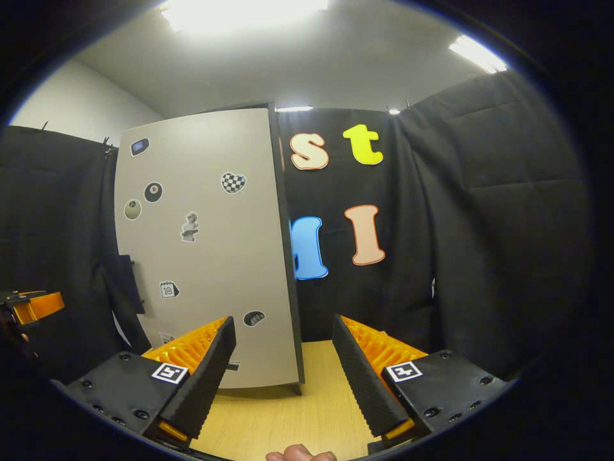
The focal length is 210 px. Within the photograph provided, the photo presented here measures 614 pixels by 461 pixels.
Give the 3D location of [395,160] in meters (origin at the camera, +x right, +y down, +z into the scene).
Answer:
(0.511, -0.446, 1.027)

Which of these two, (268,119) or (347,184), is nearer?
(268,119)

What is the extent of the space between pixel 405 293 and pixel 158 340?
1051 mm

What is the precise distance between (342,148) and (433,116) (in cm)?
60.3

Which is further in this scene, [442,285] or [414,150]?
[414,150]

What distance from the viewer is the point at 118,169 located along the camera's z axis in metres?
0.341

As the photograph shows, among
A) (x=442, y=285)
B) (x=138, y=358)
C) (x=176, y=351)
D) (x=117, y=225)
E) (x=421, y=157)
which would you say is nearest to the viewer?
(x=138, y=358)

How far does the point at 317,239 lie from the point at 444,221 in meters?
0.617

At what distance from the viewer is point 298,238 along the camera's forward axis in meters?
0.933

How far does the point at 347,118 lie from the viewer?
3.530ft

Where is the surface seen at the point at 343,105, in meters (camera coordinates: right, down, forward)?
(0.289, -0.993, 1.179)

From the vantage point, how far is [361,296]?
946mm

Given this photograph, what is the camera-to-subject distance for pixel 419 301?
87.5 cm

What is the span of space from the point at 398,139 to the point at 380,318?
1.135 m

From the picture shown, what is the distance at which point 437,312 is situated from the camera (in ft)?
2.514

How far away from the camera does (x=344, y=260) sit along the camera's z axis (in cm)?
95.8

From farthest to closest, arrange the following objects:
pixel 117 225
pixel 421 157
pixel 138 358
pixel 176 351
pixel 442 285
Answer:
pixel 421 157, pixel 442 285, pixel 117 225, pixel 176 351, pixel 138 358

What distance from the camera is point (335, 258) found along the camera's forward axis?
956 millimetres

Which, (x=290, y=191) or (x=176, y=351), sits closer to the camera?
(x=176, y=351)

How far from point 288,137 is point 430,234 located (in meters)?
0.911

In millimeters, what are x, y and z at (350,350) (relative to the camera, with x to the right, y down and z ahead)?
(28, 80, 101)

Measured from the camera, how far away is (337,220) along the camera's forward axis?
3.204 ft

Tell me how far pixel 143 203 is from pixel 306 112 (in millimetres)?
1055
